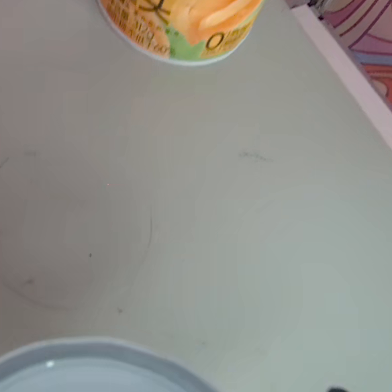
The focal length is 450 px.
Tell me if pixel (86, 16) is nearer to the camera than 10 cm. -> no
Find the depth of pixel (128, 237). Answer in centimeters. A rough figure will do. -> 16 cm
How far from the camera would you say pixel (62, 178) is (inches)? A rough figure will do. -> 6 in
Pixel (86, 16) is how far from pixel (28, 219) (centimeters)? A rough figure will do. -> 9 cm
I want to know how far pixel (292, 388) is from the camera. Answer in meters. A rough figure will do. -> 0.16 m
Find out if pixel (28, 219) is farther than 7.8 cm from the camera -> yes
